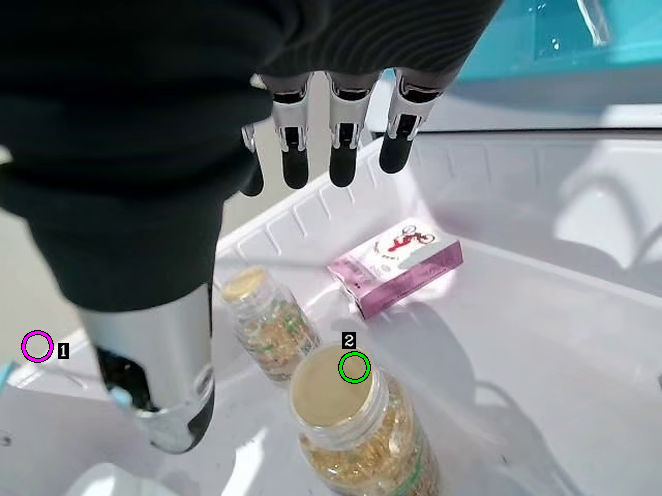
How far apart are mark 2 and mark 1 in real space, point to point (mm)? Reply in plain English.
That's roughly 566 mm.
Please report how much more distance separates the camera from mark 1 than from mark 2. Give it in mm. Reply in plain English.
My estimate is 341 mm.
